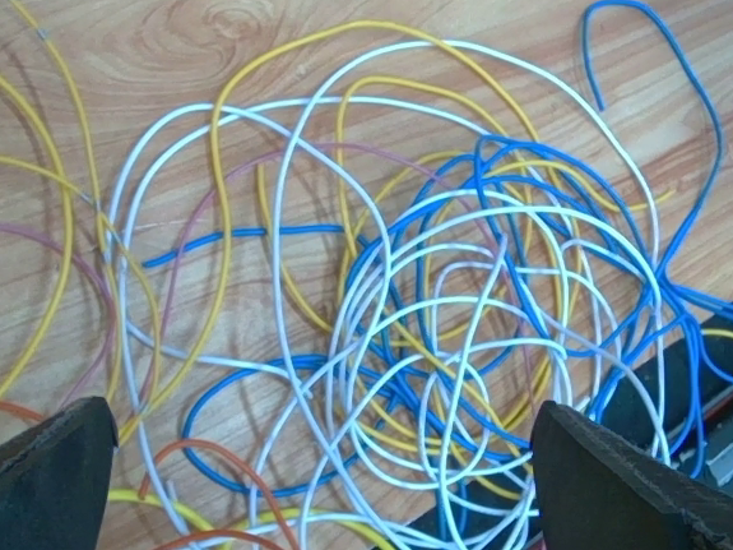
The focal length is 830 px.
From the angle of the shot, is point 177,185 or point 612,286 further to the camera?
point 612,286

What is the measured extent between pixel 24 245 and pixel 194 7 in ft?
0.299

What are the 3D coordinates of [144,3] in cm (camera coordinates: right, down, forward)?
(-6.6, -8.0, 24.7)

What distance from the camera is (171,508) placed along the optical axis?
0.208 metres

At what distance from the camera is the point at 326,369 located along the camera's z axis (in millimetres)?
244

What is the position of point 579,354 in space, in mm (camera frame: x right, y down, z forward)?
(70, 26, 276)

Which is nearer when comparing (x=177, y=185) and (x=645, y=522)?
(x=645, y=522)

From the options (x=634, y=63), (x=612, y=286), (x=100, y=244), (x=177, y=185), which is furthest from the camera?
(x=634, y=63)

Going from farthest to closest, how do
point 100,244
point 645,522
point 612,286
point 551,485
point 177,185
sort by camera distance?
point 612,286 → point 177,185 → point 100,244 → point 551,485 → point 645,522

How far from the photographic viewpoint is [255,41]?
263mm

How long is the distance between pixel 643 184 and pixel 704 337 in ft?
0.225

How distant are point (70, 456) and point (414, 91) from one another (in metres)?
0.202

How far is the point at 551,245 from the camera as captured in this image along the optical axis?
0.276 m

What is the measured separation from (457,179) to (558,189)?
0.128 feet

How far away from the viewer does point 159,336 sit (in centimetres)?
21.9

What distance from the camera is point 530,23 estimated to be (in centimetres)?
32.3

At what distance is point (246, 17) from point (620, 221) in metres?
0.162

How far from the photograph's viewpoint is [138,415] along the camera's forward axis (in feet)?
0.690

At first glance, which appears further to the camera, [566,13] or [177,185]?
[566,13]

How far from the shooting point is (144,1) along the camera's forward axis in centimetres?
24.7

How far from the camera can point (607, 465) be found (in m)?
0.111

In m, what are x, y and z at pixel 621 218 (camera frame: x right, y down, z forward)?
(0.098, -0.021, 0.328)

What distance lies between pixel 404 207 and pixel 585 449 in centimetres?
16.7
